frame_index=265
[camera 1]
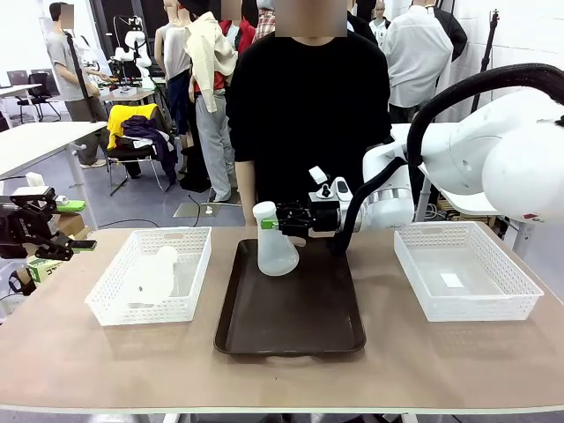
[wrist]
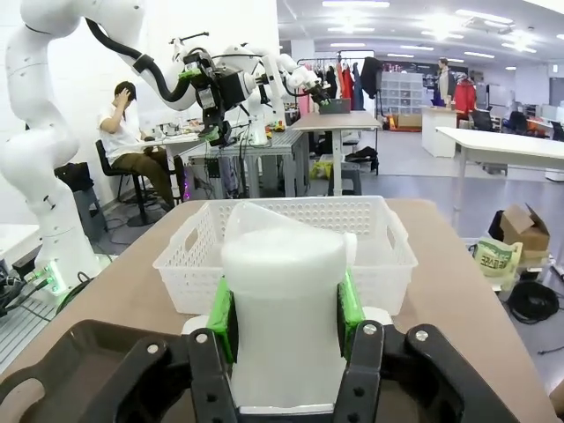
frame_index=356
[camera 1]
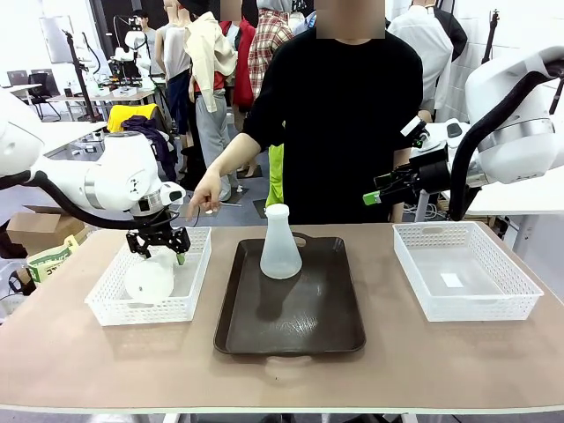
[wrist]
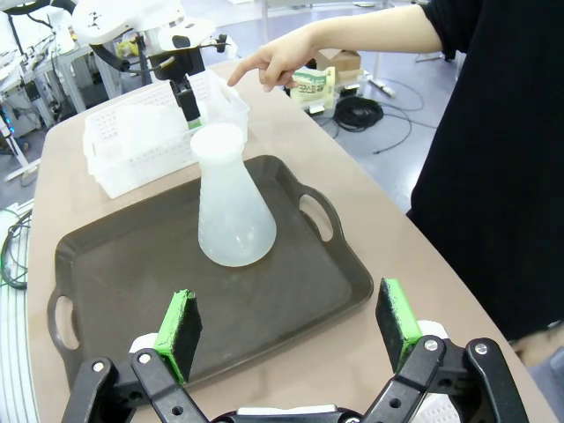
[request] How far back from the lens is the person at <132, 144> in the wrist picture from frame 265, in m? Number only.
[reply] 2.311
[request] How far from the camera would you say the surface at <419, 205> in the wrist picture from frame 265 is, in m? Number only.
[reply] 0.639
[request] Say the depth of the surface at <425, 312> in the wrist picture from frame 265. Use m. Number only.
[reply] 0.340
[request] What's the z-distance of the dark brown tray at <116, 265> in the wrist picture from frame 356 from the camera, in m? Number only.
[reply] 0.413
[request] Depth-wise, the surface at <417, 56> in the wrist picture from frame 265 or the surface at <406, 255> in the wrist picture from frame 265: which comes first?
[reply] surface at <406, 255> in the wrist picture from frame 265
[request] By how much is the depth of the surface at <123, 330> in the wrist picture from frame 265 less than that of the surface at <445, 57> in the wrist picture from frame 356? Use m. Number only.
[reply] 2.483
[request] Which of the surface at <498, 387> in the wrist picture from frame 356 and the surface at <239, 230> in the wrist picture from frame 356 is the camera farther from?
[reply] surface at <239, 230> in the wrist picture from frame 356
